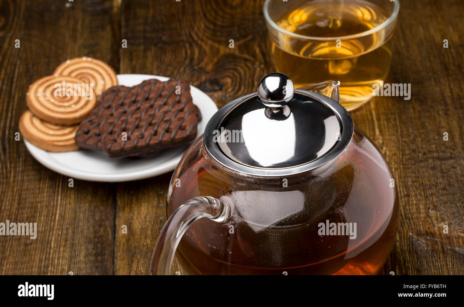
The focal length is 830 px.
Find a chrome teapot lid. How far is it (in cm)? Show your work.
Pixel: (277, 130)
Edge pixels: (203, 136), (352, 124)
Size in the image = √((352 − 203)² + (136 − 124)²) = 149 px
Actual size ≈ 8.7 cm
Distance = focal length × actual size ÷ size in the image = 830 × 8.7 ÷ 149 = 48.5 cm
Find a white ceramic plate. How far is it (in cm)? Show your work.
Pixel: (123, 166)
Edge pixels: (56, 171), (216, 110)
Size in the image = √((216 − 56)² + (171 − 110)²) = 171 px
Actual size ≈ 13.5 cm
Distance = focal length × actual size ÷ size in the image = 830 × 13.5 ÷ 171 = 65.5 cm
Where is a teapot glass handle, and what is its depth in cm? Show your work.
Pixel: (181, 226)
Edge pixels: (150, 274), (215, 198)
Size in the image = √((215 − 150)² + (274 − 198)²) = 100 px
Actual size ≈ 5.7 cm
Distance = focal length × actual size ÷ size in the image = 830 × 5.7 ÷ 100 = 47.3 cm
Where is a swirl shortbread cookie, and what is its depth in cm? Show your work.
Pixel: (61, 99)
Edge pixels: (27, 97), (95, 102)
Size in the image = √((95 − 27)² + (102 − 97)²) = 68 px
Actual size ≈ 5.8 cm
Distance = focal length × actual size ÷ size in the image = 830 × 5.8 ÷ 68 = 70.8 cm
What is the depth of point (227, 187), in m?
0.501
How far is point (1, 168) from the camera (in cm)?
67.8
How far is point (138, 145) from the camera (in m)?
0.632
